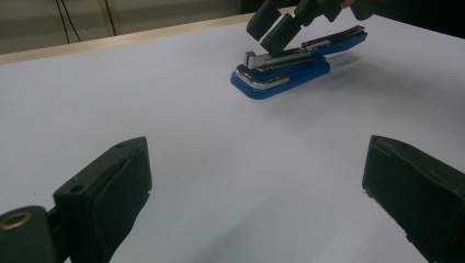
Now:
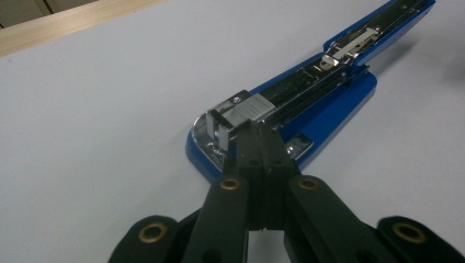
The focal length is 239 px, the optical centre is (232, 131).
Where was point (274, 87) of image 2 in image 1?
[274, 52]
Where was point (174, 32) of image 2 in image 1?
[226, 37]
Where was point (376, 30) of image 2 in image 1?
[330, 41]
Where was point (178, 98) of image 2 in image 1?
[227, 62]
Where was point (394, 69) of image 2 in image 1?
[344, 66]
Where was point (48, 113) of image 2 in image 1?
[165, 60]
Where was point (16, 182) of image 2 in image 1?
[157, 79]
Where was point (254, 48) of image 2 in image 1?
hidden
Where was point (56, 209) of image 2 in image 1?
[175, 88]
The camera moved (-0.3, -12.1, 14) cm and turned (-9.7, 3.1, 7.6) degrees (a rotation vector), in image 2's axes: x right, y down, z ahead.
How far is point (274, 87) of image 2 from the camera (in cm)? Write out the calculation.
Same point in image 1: (274, 52)
Lens distortion: small
With the camera's turn undone = (274, 52) rotated by (9.7, -3.1, -7.6) degrees = (249, 0)
Shift in y = 0 - 87 = -87 px
Pixels from centre = 0 - 131 = -131 px
Depth = (focal length × move down - pixels from centre × move ahead) / shift = (239 × (-12.1) - (-131) × 14) / (-87) = (-2891.9 - (-1834)) / (-87) = -1057.9 / (-87) = 12.2 cm
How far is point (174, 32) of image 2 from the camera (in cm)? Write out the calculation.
Same point in image 1: (226, 37)
Lens distortion: small
With the camera's turn undone = (226, 37) rotated by (9.7, -3.1, -7.6) degrees = (196, -11)
Shift in y = -11 - 32 = -43 px
Pixels from centre = -11 - 131 = -142 px
Depth = (focal length × move down - pixels from centre × move ahead) / shift = (239 × (-12.1) - (-142) × 14) / (-43) = (-2891.9 - (-1988)) / (-43) = -903.9 / (-43) = 21.0 cm
